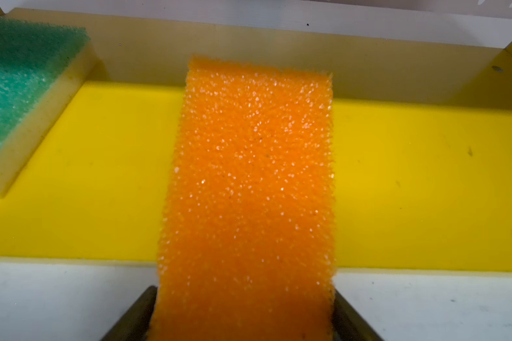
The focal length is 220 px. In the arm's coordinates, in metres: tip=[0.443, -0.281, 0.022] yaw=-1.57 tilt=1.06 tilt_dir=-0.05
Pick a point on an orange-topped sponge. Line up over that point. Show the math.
Orange-topped sponge: pixel (248, 198)
Where the gripper would land: (236, 295)
Offset right in the image ≈ 0.003 m
Offset up in the image ≈ 0.029 m
Image right, in the arm's axes = (cos(yaw), sin(yaw)) = (cos(-1.57), sin(-1.57)) = (0.001, -1.000)
Image up, in the arm's axes = (-sin(yaw), cos(yaw)) = (1.000, 0.001)
Move = offset right * image right + offset up * image up = 0.003 * (0.001, -1.000) + 0.029 * (1.000, 0.001) = (0.029, -0.003) m
Goal = tip + move = (0.443, -0.281) + (0.029, -0.003) = (0.472, -0.284) m
Length of the move = sqrt(0.029^2 + (-0.003)^2) = 0.029 m
Lined up already (within 0.02 m)? 0.029 >= 0.02, so no
